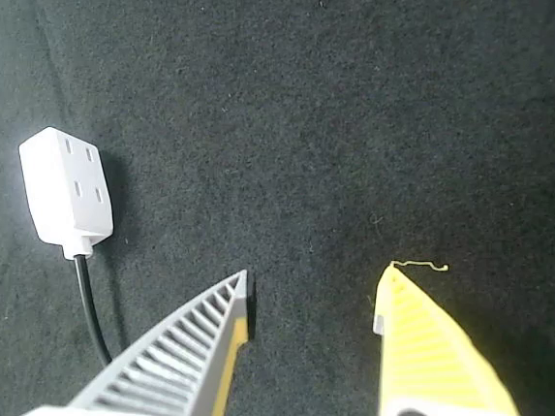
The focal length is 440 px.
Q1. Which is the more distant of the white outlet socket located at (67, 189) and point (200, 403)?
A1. the white outlet socket located at (67, 189)

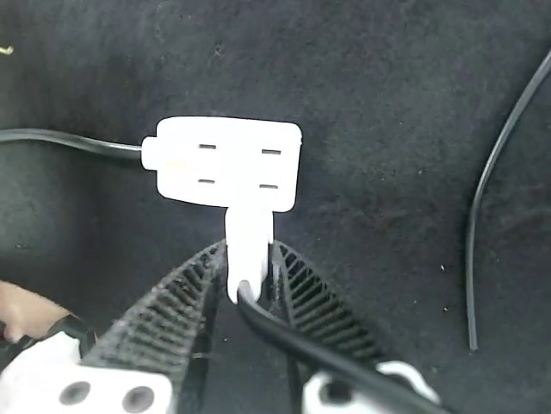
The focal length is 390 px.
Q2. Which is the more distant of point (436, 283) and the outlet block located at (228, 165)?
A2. point (436, 283)

